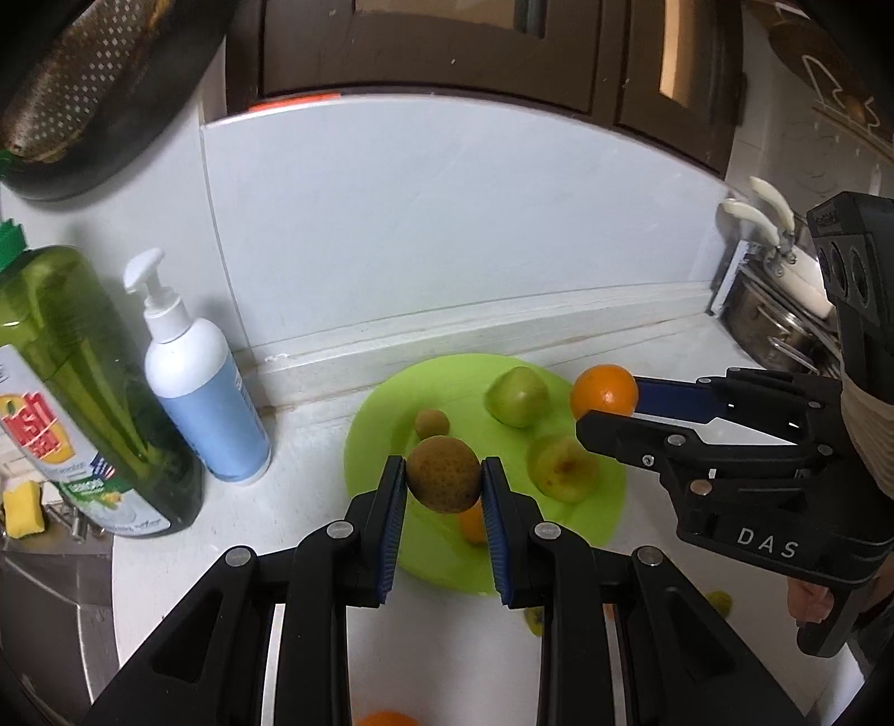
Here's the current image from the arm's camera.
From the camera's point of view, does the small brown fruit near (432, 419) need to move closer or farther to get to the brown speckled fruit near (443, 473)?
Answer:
closer
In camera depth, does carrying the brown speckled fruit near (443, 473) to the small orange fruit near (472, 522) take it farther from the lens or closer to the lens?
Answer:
farther
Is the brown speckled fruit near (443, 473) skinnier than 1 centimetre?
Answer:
No
